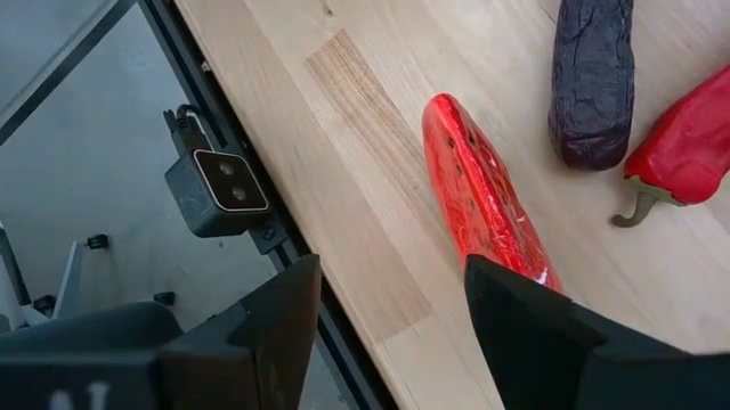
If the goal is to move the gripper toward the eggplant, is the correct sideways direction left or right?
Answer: right
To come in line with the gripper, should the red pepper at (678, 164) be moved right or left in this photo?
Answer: left
